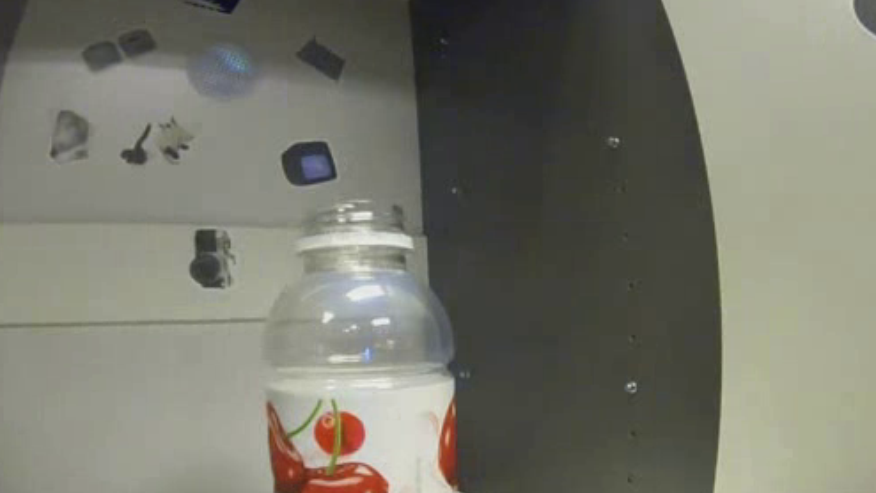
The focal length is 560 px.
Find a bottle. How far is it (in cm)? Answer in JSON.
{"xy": [360, 412], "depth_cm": 16.2}
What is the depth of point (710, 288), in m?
0.253
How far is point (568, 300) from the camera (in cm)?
34.5
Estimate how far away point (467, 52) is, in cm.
42.2
